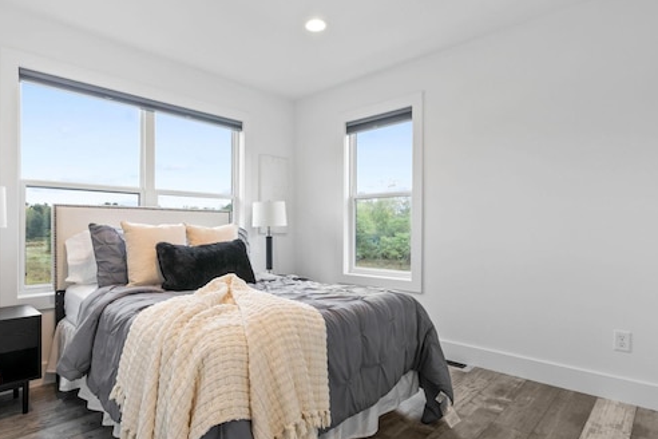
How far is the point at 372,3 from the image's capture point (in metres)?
2.70

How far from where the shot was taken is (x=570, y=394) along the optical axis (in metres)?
2.66

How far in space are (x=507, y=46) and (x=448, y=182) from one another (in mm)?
1079

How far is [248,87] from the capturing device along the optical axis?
160 inches

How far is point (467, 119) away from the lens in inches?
130

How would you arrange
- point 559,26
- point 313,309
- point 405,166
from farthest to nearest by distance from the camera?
point 405,166 → point 559,26 → point 313,309

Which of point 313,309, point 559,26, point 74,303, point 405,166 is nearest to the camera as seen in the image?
point 313,309

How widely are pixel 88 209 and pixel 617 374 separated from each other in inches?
149

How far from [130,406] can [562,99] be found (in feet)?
10.3

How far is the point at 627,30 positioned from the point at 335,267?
114 inches

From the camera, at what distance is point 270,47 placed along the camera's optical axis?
3263 millimetres

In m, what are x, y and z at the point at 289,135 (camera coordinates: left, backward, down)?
(0.46, -4.52, -0.95)

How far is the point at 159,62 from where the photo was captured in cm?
335

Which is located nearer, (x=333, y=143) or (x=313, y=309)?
(x=313, y=309)

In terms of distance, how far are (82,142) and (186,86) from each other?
3.40 feet

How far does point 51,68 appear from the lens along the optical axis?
2721mm

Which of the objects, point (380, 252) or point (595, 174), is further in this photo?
point (380, 252)

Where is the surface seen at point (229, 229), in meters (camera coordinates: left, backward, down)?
(0.80, -3.07, 0.08)

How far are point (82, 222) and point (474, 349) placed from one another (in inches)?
124

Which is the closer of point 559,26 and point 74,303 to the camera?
point 74,303

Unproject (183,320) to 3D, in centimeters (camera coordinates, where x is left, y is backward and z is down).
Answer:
(56, -145, 39)

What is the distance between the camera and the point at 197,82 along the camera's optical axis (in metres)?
3.62

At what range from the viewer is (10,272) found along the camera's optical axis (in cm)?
248
